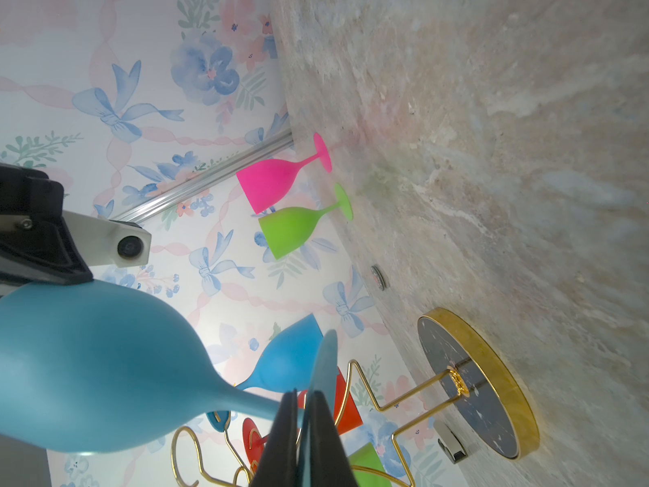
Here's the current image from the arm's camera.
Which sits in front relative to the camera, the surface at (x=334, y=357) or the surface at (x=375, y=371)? The surface at (x=334, y=357).
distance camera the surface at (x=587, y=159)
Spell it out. Five inches.
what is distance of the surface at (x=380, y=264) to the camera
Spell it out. Twenty inches.
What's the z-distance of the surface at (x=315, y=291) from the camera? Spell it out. Twenty-nine inches.
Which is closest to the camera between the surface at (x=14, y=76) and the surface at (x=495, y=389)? The surface at (x=495, y=389).
